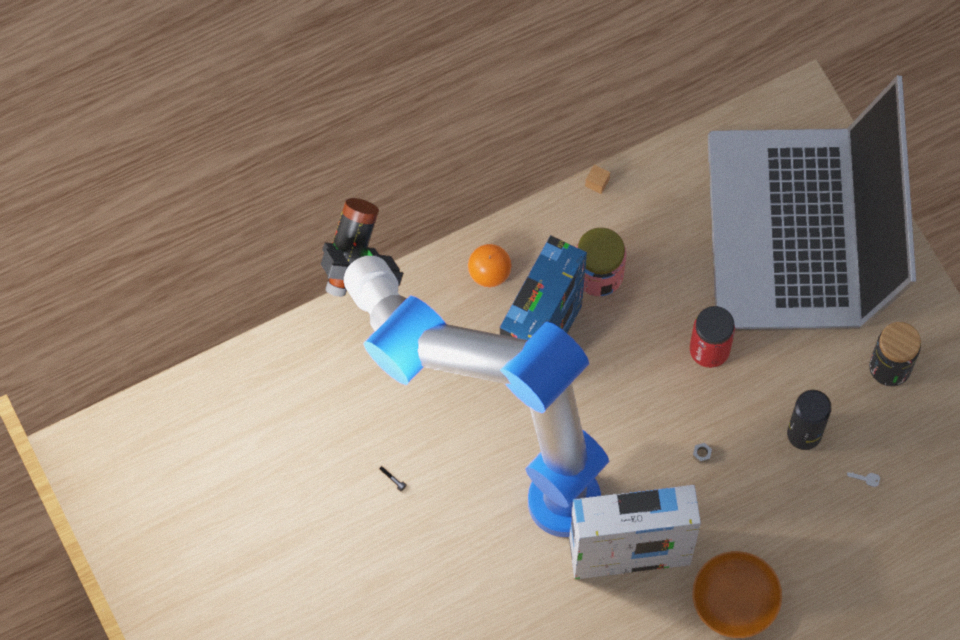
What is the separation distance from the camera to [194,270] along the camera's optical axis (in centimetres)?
525.6

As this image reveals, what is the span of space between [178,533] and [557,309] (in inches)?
25.85

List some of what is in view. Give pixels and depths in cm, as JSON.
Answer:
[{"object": "cube", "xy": [597, 179], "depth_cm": 457.4}, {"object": "bowl", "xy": [737, 594], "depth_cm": 437.5}]

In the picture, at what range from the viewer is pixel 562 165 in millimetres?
5325

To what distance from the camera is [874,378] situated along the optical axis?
448.6cm

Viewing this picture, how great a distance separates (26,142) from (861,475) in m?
1.736

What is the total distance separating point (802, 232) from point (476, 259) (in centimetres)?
50.4

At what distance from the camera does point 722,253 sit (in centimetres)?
455.0

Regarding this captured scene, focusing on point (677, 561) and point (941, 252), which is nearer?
point (677, 561)

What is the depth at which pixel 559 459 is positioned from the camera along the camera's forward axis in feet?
13.633

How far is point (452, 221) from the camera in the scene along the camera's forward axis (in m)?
5.288

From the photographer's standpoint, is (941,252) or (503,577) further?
(941,252)

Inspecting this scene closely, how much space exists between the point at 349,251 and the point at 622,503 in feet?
1.715

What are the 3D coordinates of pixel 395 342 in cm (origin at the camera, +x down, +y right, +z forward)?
(3.0, -11.3, 397.7)

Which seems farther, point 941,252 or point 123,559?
point 941,252

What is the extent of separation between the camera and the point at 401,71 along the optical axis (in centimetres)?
538.8

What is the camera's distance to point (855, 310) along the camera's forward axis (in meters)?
4.518

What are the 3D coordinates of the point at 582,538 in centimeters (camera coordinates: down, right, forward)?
(30.6, 14.4, 418.2)
